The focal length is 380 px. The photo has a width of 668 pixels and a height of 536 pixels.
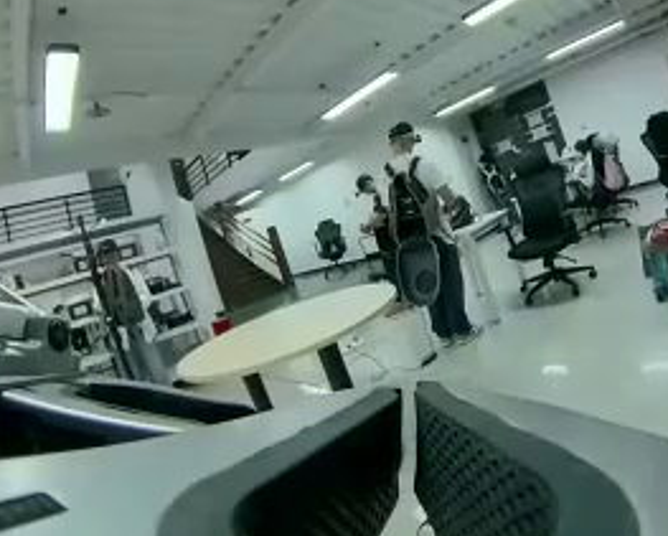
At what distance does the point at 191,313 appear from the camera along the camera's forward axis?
4.548m

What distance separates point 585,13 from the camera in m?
3.926

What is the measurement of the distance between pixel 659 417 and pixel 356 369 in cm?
219.0

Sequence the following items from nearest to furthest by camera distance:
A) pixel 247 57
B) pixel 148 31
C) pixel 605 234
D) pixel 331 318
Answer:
pixel 331 318 < pixel 148 31 < pixel 247 57 < pixel 605 234

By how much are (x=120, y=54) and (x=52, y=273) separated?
7.642 feet

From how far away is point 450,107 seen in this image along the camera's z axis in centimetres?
489.5

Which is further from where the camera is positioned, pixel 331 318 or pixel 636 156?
pixel 636 156

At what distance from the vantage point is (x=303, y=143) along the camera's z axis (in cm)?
512.7

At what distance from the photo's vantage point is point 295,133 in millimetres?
5051

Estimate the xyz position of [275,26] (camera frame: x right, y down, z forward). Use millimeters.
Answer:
(-564, -2006, 2894)

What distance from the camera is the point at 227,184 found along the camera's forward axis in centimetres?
546.6

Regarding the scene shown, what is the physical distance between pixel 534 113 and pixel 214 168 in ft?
15.493

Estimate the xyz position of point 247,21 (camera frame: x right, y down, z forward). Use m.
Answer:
(-0.777, -1.965, 2.769)

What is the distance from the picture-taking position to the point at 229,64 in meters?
3.388

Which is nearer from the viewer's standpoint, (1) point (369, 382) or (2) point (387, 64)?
(1) point (369, 382)

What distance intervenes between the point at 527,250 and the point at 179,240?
3.852m

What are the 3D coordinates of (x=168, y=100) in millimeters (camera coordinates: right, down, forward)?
(-1767, -1664, 3705)

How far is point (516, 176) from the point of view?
3181 mm

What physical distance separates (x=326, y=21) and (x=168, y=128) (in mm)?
2399

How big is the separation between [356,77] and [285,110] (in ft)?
3.371

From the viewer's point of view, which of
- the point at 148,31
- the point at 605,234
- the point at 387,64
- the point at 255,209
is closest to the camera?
the point at 148,31

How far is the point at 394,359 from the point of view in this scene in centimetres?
297.4
